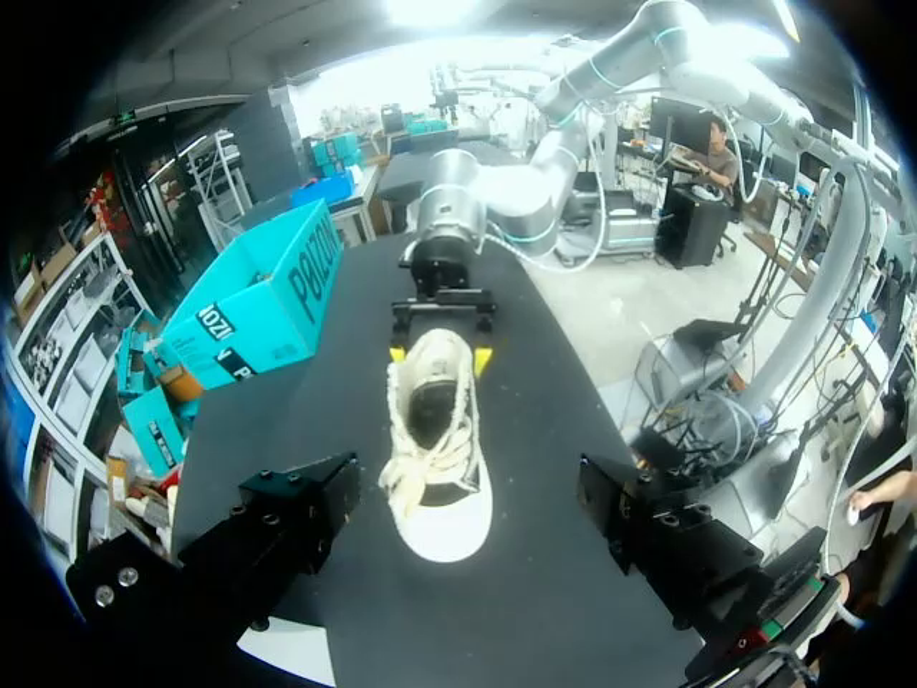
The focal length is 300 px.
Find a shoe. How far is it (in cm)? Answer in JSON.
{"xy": [434, 479], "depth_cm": 23.5}
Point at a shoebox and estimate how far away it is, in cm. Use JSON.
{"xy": [250, 318], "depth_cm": 36.7}
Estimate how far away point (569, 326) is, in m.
1.458
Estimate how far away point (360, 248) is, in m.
0.711
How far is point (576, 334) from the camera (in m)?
1.412
